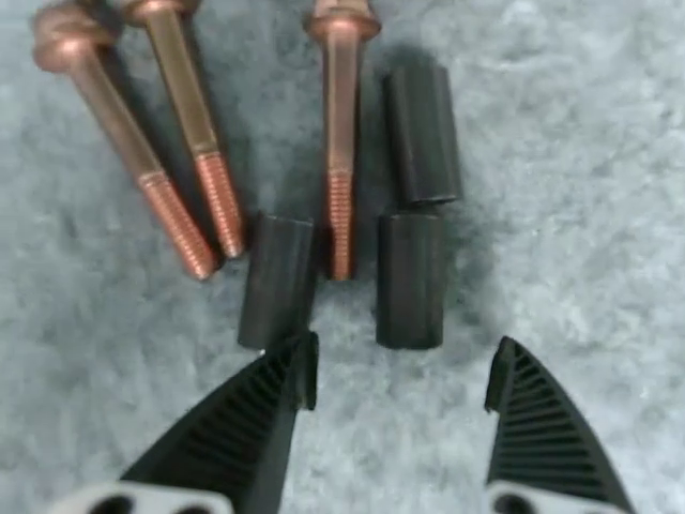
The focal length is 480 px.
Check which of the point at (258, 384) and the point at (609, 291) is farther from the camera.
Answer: point at (609, 291)
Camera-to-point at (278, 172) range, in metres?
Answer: 0.131
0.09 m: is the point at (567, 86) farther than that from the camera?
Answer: yes
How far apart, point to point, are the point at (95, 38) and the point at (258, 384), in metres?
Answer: 0.093
